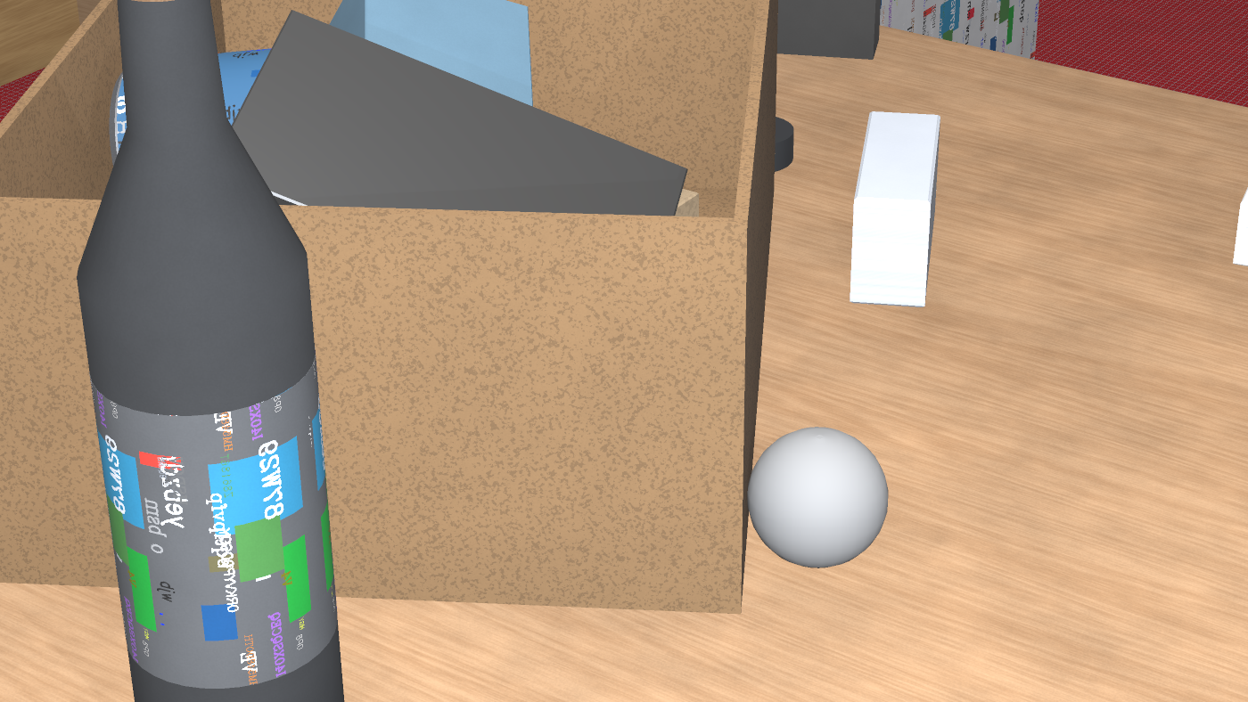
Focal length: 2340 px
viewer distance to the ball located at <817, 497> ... 0.916 m
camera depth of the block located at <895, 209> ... 1.126 m
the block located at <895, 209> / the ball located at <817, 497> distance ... 0.251 m
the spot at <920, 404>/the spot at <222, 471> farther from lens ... the spot at <920, 404>
